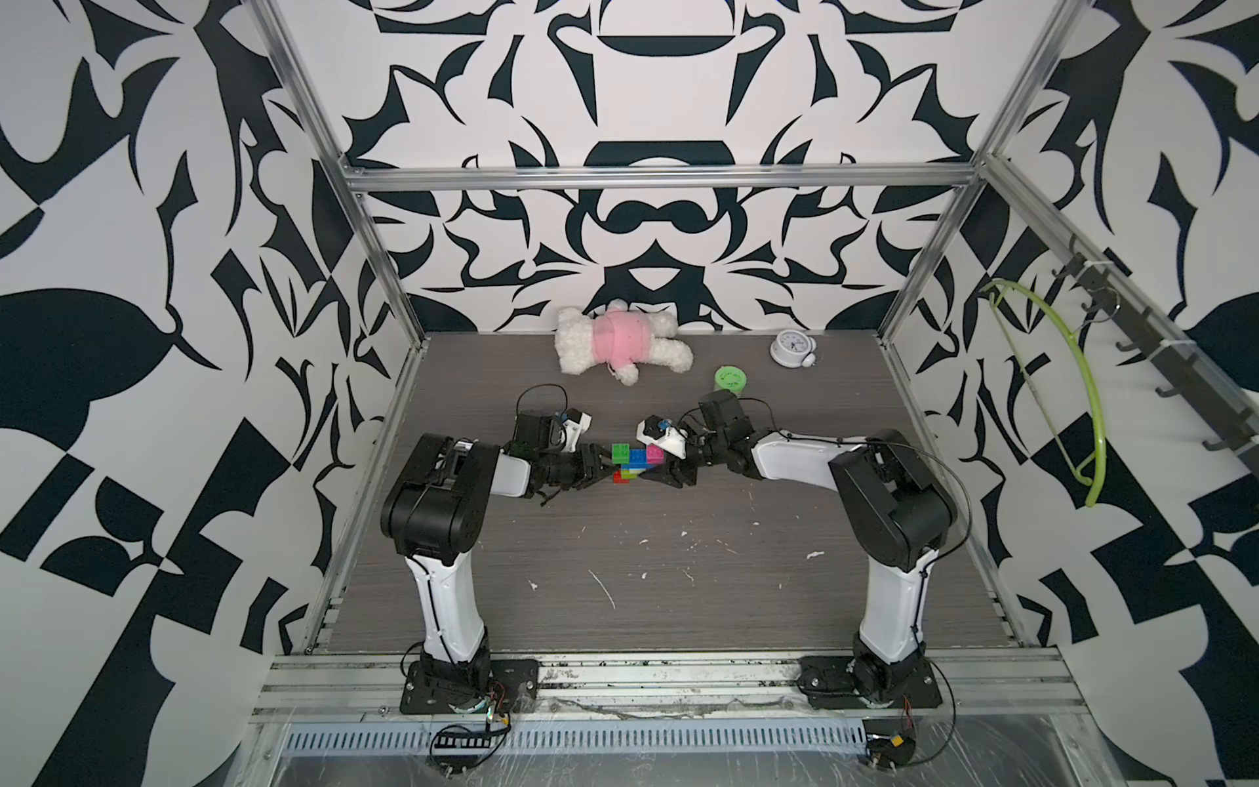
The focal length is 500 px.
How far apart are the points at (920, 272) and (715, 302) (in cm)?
45.6
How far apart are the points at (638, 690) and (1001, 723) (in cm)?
53.7
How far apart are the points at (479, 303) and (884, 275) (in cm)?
96.0
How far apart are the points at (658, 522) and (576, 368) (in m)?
0.38
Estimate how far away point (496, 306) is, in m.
1.21
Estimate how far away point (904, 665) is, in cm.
63.7
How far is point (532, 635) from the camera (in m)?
0.81
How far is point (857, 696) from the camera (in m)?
0.74
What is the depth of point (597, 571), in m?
0.87
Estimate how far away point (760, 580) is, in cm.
86.2
